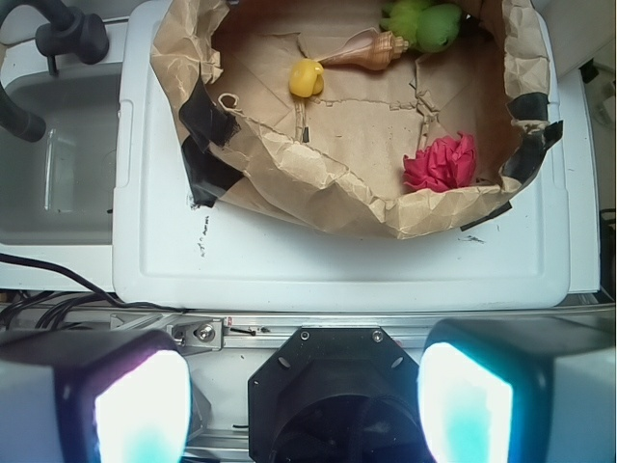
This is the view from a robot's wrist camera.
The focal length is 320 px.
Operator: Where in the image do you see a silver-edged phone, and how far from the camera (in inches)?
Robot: no silver-edged phone in this image
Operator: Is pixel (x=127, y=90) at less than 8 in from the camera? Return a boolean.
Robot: false
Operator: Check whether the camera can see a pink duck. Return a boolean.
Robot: false
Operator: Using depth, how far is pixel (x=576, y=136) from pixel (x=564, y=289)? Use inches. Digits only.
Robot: 5.7
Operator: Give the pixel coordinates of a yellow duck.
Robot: (x=306, y=78)
